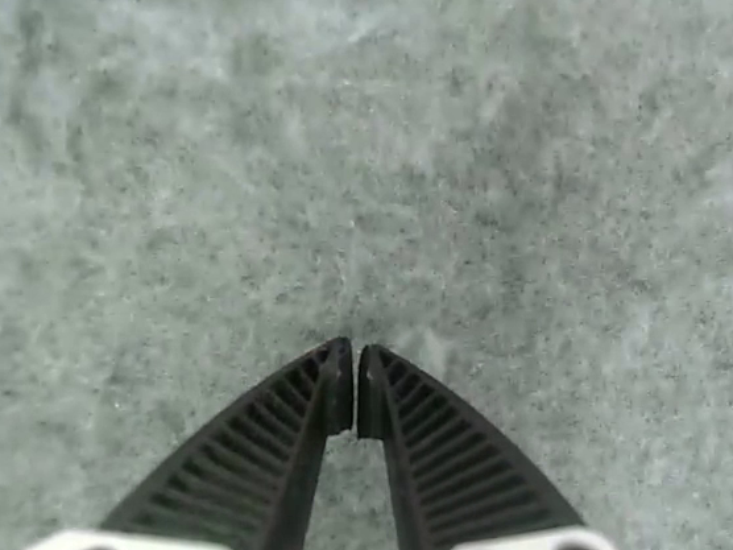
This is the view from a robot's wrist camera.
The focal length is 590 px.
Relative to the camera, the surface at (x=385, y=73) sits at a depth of 6.0 inches.
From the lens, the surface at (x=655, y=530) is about 6.1 inches away.
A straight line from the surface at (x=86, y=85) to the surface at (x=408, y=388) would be 3.9 inches long.
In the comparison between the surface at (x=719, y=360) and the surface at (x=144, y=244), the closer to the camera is the surface at (x=144, y=244).
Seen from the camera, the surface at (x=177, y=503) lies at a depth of 3.4 inches.
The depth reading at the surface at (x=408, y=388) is 4.7 inches.
